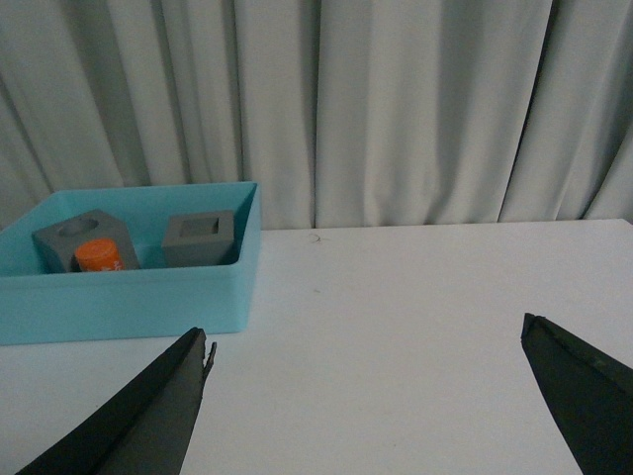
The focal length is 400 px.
<question>For this image, determine the depth of point (x=415, y=140).
(A) 28.3cm (B) 130.2cm (C) 60.7cm</question>
<answer>C</answer>
<question>Compute the depth of point (x=439, y=169) in camera coordinates.
(A) 64.4cm (B) 123.0cm</question>
<answer>A</answer>
<question>Estimate the distance between the camera and point (x=74, y=225).
(A) 37.2cm (B) 54.9cm</question>
<answer>B</answer>
<question>Please tell me the depth of point (x=422, y=117) as seen from the camera.
(A) 105.2cm (B) 188.1cm (C) 32.9cm (D) 58.9cm</question>
<answer>D</answer>
<question>What's the spatial distance between point (x=128, y=425) and point (x=415, y=140)?
(A) 126.3cm (B) 60.1cm (C) 87.1cm (D) 41.5cm</question>
<answer>B</answer>
<question>What's the camera depth reading for point (x=441, y=282)?
(A) 12.1cm (B) 25.8cm (C) 5.7cm (D) 55.1cm</question>
<answer>D</answer>
